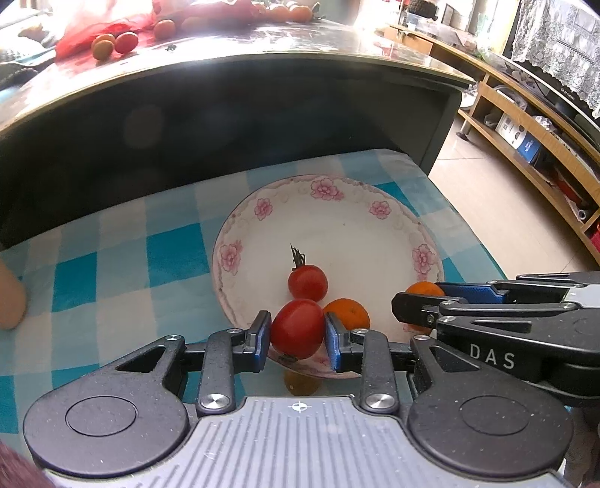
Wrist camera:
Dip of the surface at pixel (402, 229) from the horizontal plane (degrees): 48
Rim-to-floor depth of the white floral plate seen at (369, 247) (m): 0.028
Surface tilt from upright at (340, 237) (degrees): 88
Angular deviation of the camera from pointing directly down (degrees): 35
